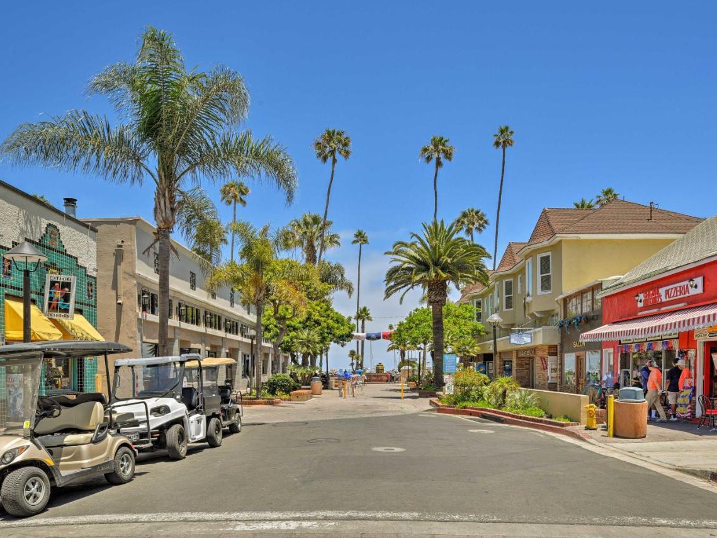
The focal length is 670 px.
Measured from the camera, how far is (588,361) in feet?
94.1

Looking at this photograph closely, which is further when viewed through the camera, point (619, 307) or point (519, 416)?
point (619, 307)

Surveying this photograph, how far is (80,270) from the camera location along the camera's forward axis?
23504mm

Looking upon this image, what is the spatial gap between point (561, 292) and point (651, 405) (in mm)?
12899

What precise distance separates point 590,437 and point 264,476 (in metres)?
8.64

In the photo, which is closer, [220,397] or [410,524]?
[410,524]

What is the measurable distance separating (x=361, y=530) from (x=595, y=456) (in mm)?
7403

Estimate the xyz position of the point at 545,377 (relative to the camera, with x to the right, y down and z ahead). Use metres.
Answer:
(9.96, 5.75, 35.46)

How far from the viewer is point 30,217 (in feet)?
65.1

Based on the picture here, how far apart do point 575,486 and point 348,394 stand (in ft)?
108

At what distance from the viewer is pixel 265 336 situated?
2010 inches

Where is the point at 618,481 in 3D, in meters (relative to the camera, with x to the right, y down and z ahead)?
(3.95, 3.23, 10.11)

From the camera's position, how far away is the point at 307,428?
64.0 ft

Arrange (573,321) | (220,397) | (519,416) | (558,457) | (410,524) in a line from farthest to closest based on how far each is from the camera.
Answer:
1. (573,321)
2. (519,416)
3. (220,397)
4. (558,457)
5. (410,524)

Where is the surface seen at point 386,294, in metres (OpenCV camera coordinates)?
(1.75, 1.58, 41.23)

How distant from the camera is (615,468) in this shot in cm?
1143

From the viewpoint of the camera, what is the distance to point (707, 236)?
2265 cm

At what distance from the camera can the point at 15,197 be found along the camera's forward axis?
19067 mm

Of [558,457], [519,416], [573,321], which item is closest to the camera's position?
[558,457]

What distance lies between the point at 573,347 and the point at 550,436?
15.3m

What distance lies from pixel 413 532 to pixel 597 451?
8115mm

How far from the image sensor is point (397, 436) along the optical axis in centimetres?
1641

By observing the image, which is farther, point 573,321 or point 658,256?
point 573,321
